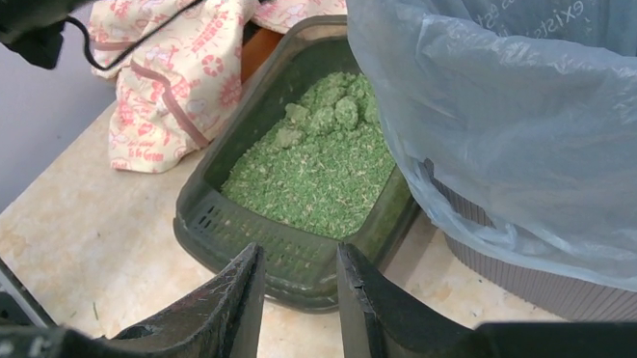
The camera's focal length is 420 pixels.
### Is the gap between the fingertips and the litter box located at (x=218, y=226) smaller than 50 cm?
Yes.

